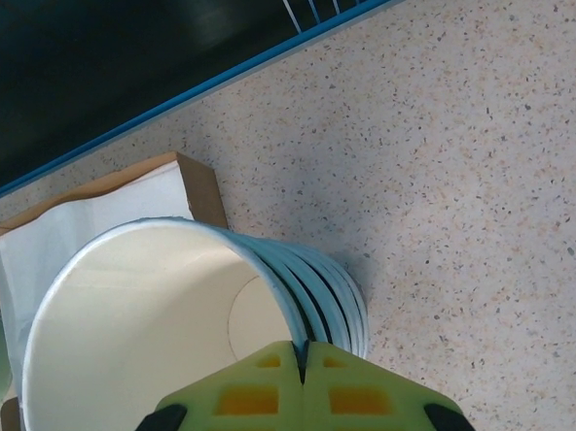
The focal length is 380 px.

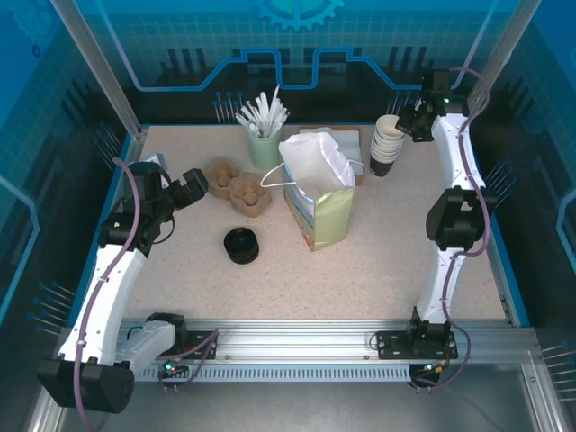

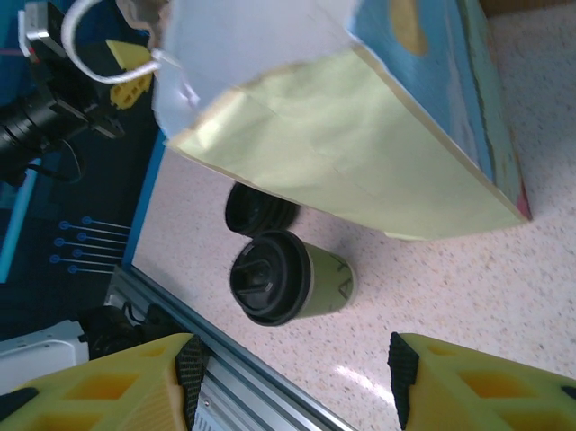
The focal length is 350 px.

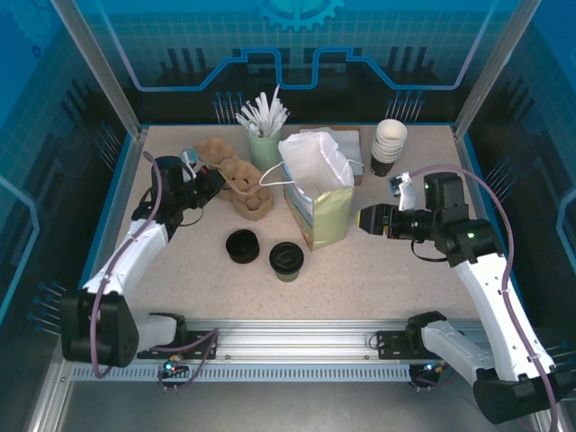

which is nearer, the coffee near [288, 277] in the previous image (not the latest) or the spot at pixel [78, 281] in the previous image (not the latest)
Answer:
The coffee near [288, 277] in the previous image (not the latest)
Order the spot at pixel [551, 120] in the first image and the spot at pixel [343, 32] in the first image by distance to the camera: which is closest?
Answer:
The spot at pixel [551, 120] in the first image
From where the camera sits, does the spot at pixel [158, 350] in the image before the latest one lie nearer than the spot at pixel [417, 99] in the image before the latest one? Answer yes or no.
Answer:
Yes
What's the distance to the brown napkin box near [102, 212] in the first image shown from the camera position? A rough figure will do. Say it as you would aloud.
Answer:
Twelve inches
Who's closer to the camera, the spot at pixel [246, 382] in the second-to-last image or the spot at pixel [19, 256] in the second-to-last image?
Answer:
The spot at pixel [246, 382] in the second-to-last image
